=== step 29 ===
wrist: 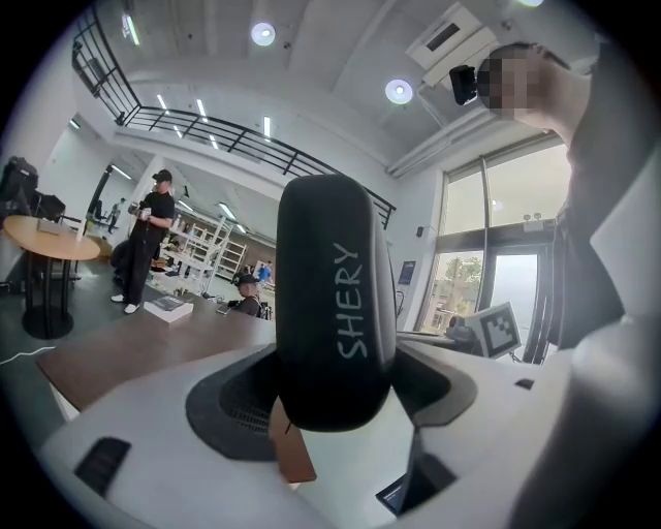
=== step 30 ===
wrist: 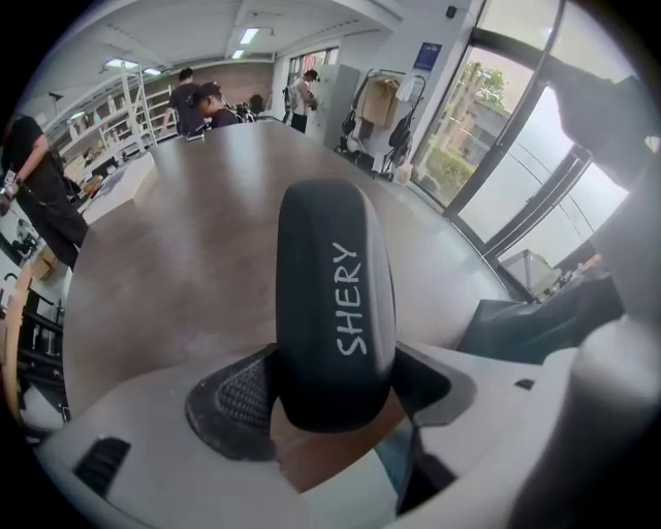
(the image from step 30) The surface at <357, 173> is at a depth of 0.41 m.
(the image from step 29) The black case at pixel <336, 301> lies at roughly 0.08 m from the camera.
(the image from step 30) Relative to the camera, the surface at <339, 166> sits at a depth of 0.41 m.
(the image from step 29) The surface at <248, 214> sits 4.41 m from the camera.
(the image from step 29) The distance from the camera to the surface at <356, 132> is 3.23 m.
